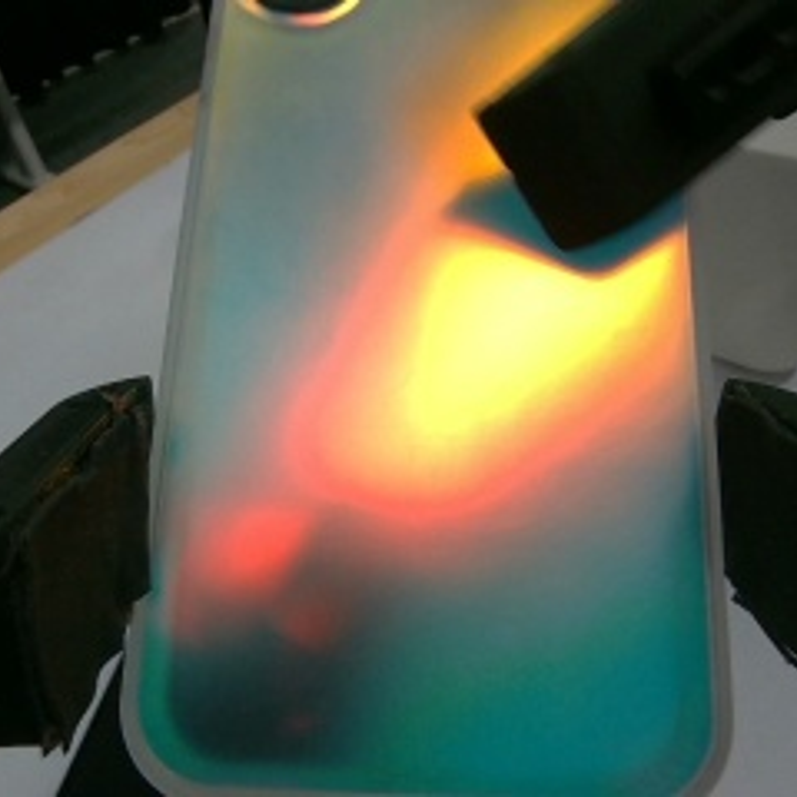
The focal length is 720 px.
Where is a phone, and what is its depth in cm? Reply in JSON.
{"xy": [426, 625], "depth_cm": 8.2}
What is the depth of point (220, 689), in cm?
8.1
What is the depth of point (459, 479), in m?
0.08
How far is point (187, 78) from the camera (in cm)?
211.2
